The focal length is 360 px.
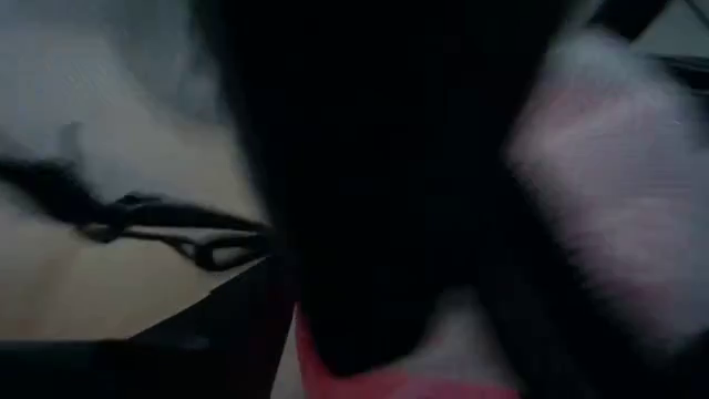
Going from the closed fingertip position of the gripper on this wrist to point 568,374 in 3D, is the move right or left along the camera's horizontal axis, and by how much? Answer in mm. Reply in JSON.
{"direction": "right", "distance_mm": 30}

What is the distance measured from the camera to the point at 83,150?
0.263 metres

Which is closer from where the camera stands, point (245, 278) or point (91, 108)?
point (245, 278)

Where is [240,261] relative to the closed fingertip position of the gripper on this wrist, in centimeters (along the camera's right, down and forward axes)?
(-8.7, 1.9, 12.6)

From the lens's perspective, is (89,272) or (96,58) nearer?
(89,272)

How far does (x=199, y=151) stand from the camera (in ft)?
0.915

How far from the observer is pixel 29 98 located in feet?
0.922

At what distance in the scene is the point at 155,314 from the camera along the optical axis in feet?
0.690

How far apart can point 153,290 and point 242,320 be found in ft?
0.608

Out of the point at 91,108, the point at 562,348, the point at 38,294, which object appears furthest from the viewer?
the point at 91,108

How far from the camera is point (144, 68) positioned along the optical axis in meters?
0.316

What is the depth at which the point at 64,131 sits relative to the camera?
0.270 meters

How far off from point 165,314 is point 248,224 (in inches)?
2.94

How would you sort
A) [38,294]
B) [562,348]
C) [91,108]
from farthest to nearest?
[91,108]
[38,294]
[562,348]

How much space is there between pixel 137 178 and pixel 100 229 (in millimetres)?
44

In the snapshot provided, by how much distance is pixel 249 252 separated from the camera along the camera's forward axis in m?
0.240

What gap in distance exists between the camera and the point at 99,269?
0.219 meters

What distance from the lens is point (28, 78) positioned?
0.291 meters

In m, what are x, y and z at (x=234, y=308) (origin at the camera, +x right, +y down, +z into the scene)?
(-0.024, 0.020, 0.069)

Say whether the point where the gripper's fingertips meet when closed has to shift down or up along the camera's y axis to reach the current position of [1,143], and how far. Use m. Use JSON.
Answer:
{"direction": "up", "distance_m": 0.062}

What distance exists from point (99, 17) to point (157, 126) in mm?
159

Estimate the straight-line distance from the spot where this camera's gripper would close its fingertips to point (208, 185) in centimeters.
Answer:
19.7

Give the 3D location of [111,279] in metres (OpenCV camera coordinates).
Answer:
(-0.150, 0.047, 0.217)

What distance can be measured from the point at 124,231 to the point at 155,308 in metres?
0.060

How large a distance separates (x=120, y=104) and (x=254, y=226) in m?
0.161

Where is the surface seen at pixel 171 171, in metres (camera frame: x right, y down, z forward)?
(-0.138, -0.023, 0.265)
